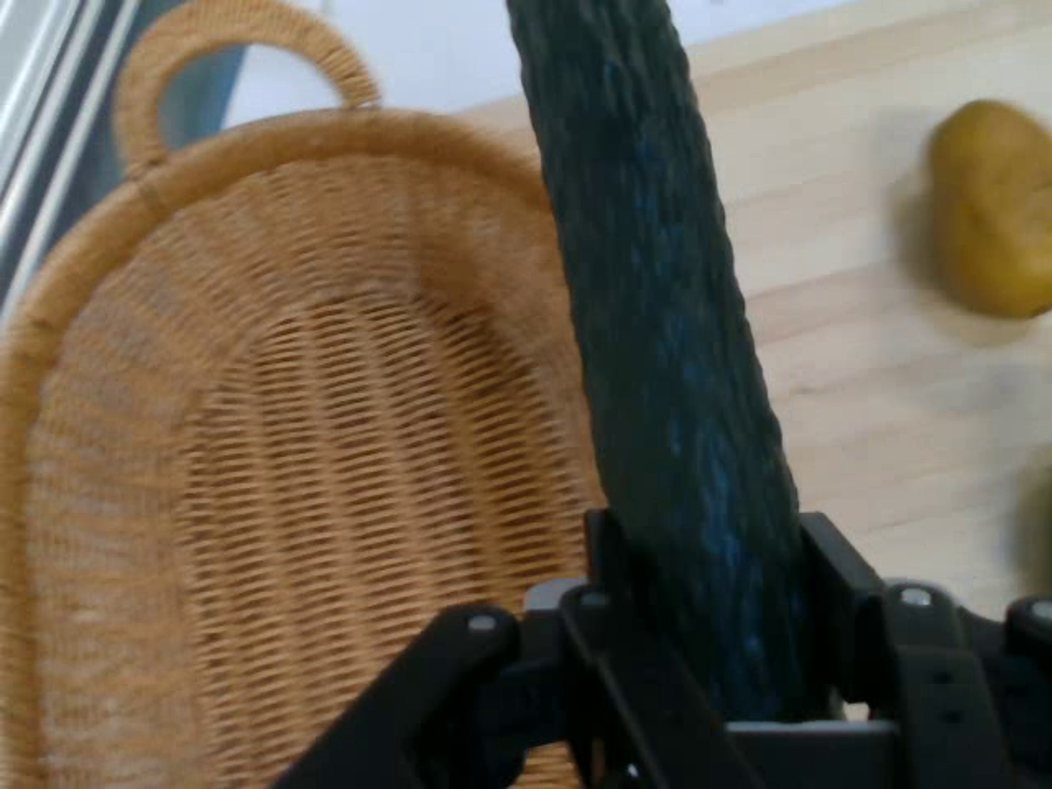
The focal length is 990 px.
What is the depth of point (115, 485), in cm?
42.2
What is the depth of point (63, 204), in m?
0.504
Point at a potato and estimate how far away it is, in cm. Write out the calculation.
Pixel: (993, 207)
Edge pixels: (990, 101), (990, 313)
Size in pixels = 313 - 101 = 212 px
True size ≈ 8.5 cm
Depth = focal length × true size / size in pixels = 990 × 8.5 / 212 = 39.7 cm
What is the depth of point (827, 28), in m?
0.492
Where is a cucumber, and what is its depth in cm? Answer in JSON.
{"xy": [664, 346], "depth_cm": 16.4}
